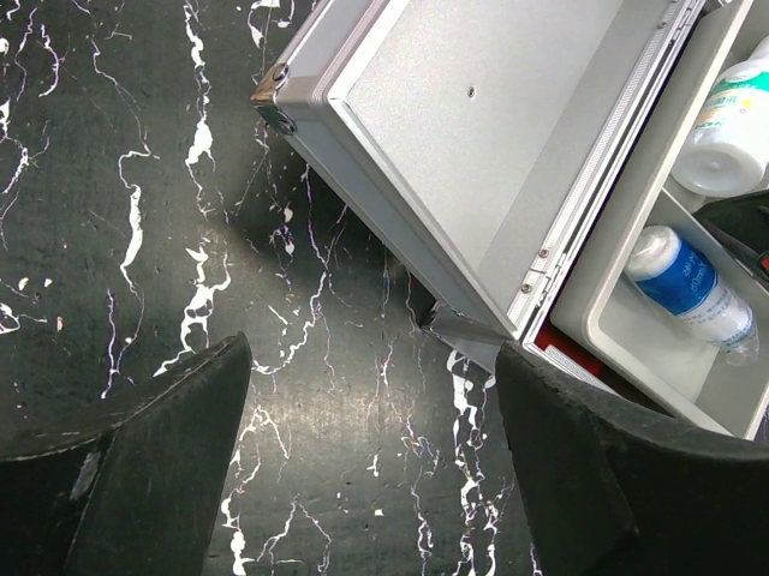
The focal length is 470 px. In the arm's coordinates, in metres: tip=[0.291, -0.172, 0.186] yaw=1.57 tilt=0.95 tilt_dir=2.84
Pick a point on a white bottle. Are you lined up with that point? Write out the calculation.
White bottle: pixel (722, 161)
Spot straight below the gripper: (277, 324)
Error right in the image: about 0.211 m
Error up in the image: about 0.091 m
Image right, in the arm's axes = (cos(yaw), sin(yaw)) = (cos(1.57), sin(1.57)) = (0.001, 1.000)
Image up, in the arm's axes = (-sin(yaw), cos(yaw)) = (-1.000, 0.001)
Move = error right * image right + error up * image up = 0.211 * (0.001, 1.000) + 0.091 * (-1.000, 0.001) = (-0.091, 0.211) m
Target = tip + move = (0.291, -0.172) + (-0.091, 0.211) = (0.200, 0.039) m
Length of the move = sqrt((-0.091)^2 + 0.211^2) = 0.230 m
Lined up (within 0.02 m)? 0.230 >= 0.02, so no
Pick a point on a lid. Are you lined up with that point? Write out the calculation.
Lid: pixel (498, 111)
Spot straight below the gripper: (277, 324)
Error right in the image: about 0.087 m
Error up in the image: about 0.109 m
Image right, in the arm's axes = (cos(yaw), sin(yaw)) = (cos(1.57), sin(1.57)) = (0.001, 1.000)
Image up, in the arm's axes = (-sin(yaw), cos(yaw)) = (-1.000, 0.001)
Move = error right * image right + error up * image up = 0.087 * (0.001, 1.000) + 0.109 * (-1.000, 0.001) = (-0.109, 0.087) m
Target = tip + move = (0.291, -0.172) + (-0.109, 0.087) = (0.182, -0.085) m
Length of the move = sqrt((-0.109)^2 + 0.087^2) = 0.139 m
Lined up (within 0.02 m)? 0.139 >= 0.02, so no
